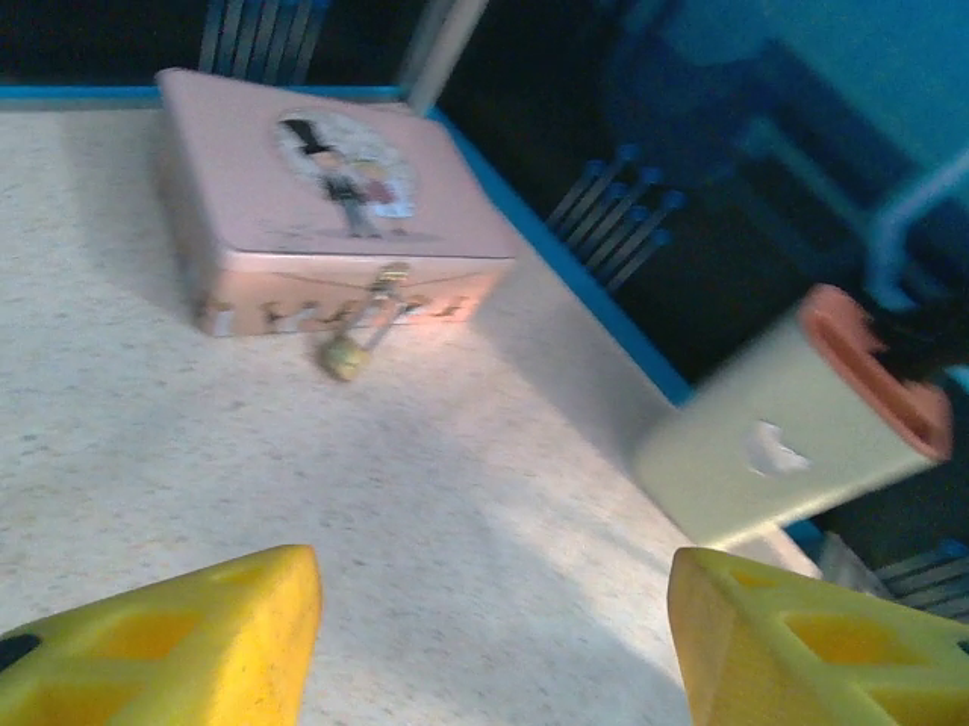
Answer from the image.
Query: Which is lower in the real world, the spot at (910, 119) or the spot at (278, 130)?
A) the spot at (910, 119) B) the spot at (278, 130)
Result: B)
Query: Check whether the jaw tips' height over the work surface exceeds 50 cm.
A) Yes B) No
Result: B)
